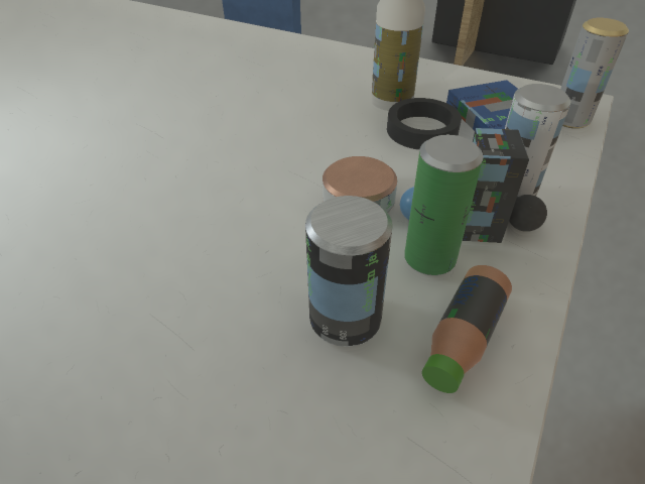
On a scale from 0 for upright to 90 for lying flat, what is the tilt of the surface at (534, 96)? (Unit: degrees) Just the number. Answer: 90
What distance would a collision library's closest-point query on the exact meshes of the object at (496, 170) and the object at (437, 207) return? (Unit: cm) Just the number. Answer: 2.0
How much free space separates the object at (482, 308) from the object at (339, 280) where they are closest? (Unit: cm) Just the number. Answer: 4.6
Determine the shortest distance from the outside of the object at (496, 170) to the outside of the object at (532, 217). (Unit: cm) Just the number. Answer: 0.7
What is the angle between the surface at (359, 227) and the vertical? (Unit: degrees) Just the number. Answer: 90
